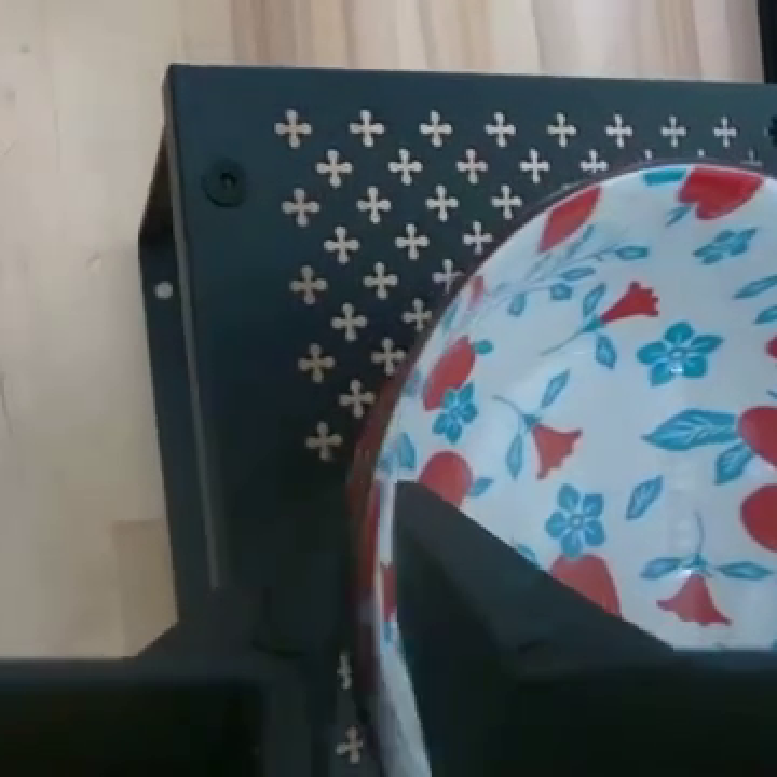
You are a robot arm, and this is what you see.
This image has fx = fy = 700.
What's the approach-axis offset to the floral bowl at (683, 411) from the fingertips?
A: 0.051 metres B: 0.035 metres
B
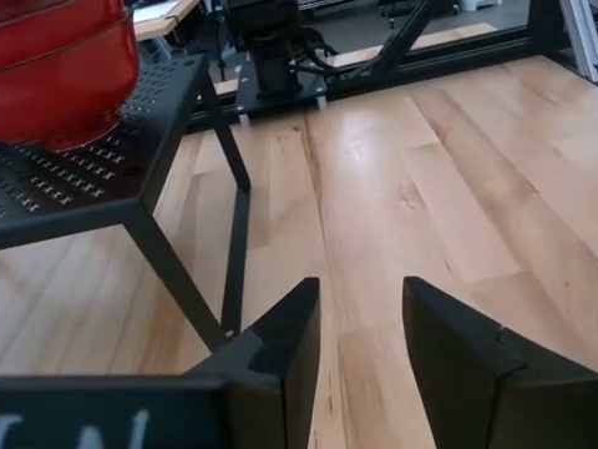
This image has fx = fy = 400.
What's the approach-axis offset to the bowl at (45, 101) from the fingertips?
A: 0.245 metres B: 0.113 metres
B
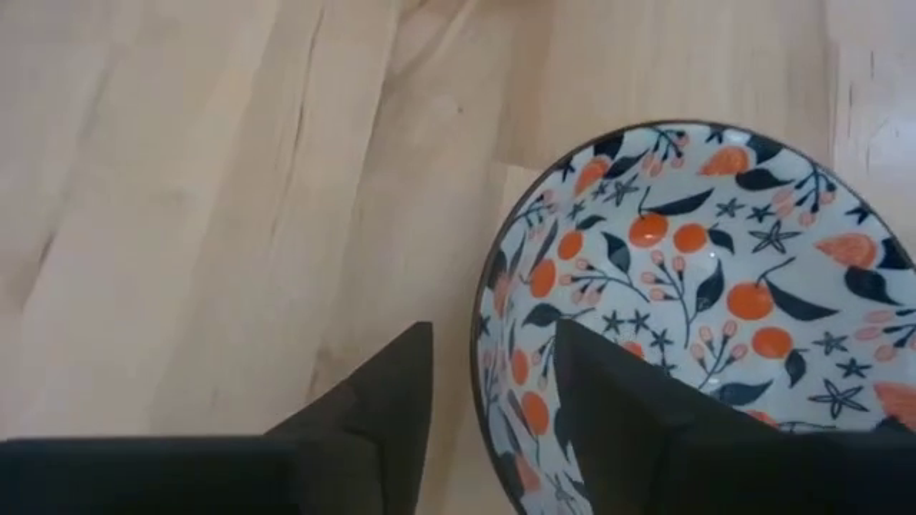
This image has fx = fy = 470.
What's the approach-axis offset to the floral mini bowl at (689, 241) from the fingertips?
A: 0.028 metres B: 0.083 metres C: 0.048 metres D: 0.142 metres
C
